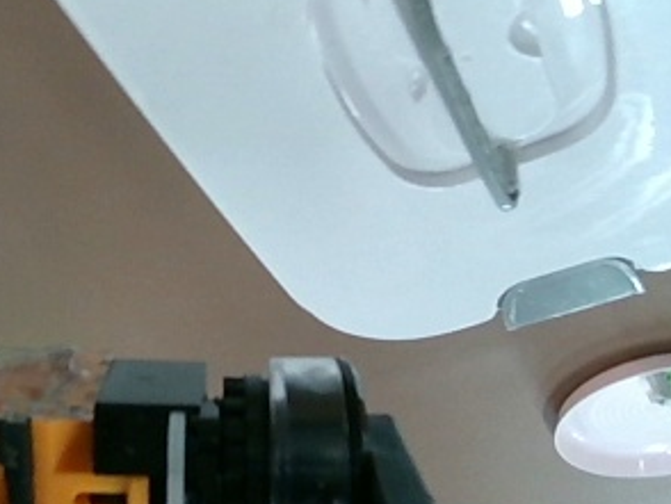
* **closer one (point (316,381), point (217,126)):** Point (316,381).
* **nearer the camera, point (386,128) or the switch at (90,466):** The switch at (90,466).
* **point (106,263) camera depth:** 622 mm.
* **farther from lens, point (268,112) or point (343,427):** Point (268,112).
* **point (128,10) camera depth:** 292 mm.
